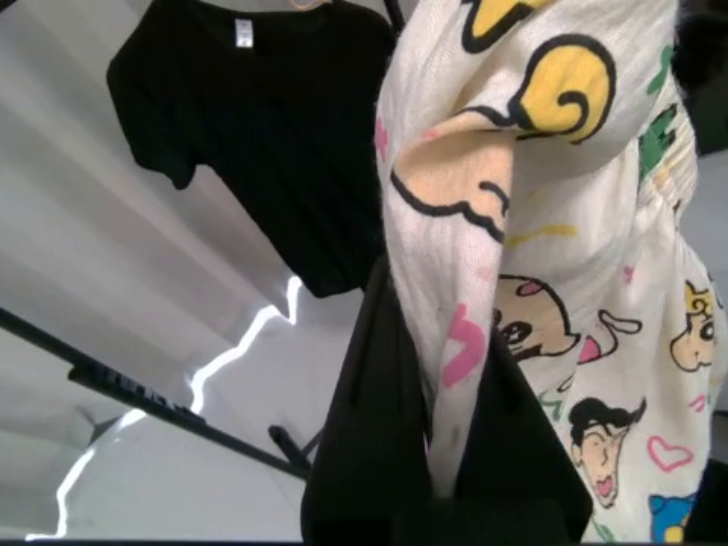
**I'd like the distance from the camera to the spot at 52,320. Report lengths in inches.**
Around 47.5 in.

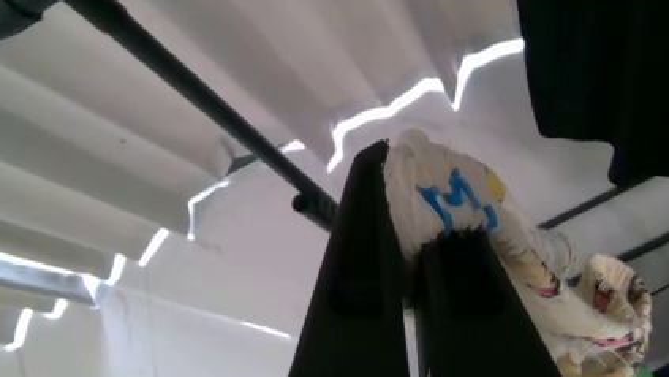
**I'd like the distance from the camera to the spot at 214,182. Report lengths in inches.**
Around 64.4 in.

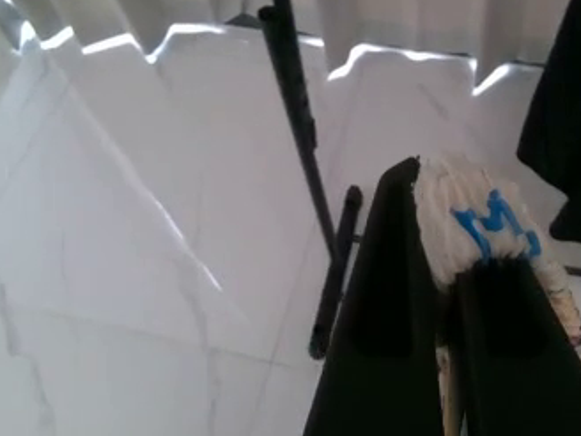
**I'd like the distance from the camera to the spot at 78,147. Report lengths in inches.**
Around 60.8 in.

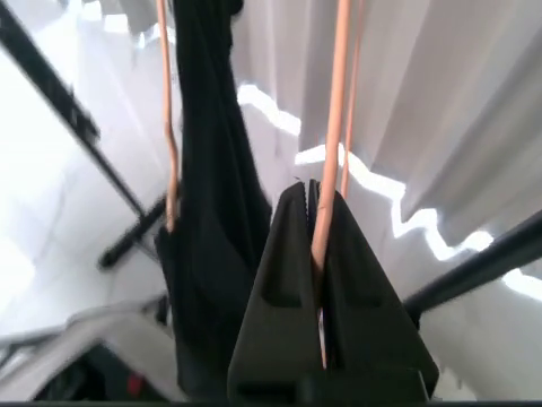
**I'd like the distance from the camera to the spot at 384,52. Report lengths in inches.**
Around 32.0 in.

